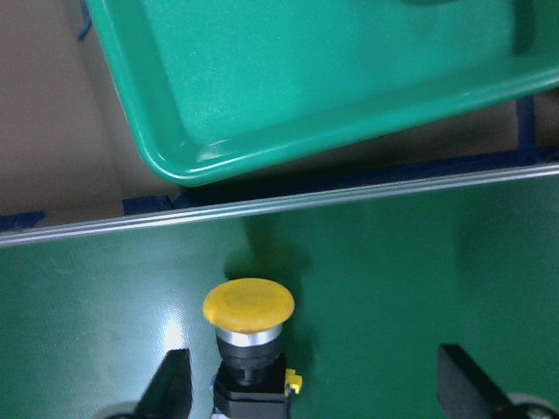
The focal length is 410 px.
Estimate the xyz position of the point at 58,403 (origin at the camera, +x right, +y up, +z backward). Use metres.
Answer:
(-0.114, -0.099, -0.206)

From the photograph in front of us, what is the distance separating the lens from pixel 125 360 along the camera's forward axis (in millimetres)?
201

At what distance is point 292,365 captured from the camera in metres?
0.199

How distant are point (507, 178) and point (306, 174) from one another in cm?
10.9

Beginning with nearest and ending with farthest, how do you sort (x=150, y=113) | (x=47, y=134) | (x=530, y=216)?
(x=530, y=216)
(x=150, y=113)
(x=47, y=134)

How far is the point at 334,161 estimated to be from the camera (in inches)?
9.61

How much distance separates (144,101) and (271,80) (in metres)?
0.072

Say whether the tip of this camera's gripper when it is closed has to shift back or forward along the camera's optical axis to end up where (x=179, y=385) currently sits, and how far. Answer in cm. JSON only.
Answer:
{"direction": "back", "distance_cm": 3.0}

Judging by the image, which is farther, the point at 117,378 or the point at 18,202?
the point at 18,202

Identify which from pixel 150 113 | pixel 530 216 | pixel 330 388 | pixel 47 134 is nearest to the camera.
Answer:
pixel 530 216

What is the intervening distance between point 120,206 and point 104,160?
0.030 m

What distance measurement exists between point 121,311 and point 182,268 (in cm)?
3.8

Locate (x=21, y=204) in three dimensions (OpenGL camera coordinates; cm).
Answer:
(-16.5, 0.3, -25.7)

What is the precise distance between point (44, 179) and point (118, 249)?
0.335ft

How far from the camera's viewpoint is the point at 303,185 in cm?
24.8

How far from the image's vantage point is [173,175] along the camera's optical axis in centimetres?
22.4

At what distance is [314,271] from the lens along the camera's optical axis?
7.43 inches

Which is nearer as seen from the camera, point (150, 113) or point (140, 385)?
point (140, 385)

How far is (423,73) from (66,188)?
0.225 m

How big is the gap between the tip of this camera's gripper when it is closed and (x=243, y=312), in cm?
3.3

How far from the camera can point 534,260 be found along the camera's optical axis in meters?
0.184

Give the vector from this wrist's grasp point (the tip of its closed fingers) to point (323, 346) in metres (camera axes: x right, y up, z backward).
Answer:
(0.009, -0.008, -0.036)

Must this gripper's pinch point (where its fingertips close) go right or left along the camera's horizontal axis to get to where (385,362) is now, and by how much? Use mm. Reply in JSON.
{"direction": "right", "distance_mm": 39}

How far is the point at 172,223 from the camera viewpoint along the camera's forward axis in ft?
0.614

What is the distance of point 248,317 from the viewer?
0.549 ft

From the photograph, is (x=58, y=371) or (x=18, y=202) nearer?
(x=58, y=371)

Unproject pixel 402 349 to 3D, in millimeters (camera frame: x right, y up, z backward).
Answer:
(58, -67, -195)
